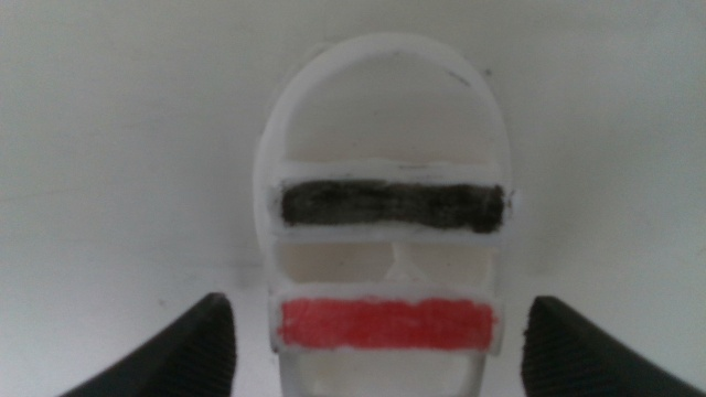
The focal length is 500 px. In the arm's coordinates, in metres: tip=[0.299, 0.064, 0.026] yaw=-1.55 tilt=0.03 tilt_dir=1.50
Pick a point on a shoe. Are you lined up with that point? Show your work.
Shoe: pixel (384, 243)
Going straight down, the gripper lands at: (381, 330)
Error right in the image ≈ -0.001 m
Error up in the image ≈ 0.024 m
Image right, in the arm's axes = (cos(yaw), sin(yaw)) = (cos(-1.55), sin(-1.55)) = (0.021, -1.000)
Image up, in the arm's axes = (-sin(yaw), cos(yaw)) = (1.000, 0.021)
Move = error right × image right + error up × image up = -0.001 × (0.021, -1.000) + 0.024 × (1.000, 0.021) = (0.024, 0.002) m
Goal = tip + move = (0.299, 0.064) + (0.024, 0.002) = (0.323, 0.066) m
Length of the move = √(0.024² + 0.002²) = 0.024 m
Lined up (within 0.02 m)? 0.024 ≥ 0.02, so no
